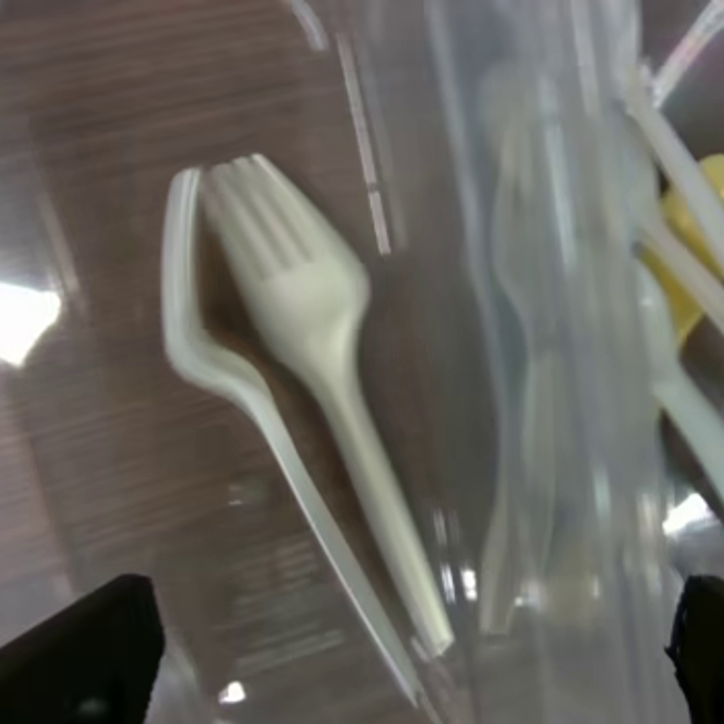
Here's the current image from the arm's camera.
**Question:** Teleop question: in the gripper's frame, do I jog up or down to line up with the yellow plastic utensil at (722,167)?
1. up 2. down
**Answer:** 1. up

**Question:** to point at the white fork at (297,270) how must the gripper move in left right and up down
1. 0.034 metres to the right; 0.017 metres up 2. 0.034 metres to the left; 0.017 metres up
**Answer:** 2. 0.034 metres to the left; 0.017 metres up

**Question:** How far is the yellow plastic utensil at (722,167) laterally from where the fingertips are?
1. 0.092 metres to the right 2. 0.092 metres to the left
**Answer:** 1. 0.092 metres to the right

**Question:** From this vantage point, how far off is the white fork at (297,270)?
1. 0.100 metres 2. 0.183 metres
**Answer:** 2. 0.183 metres

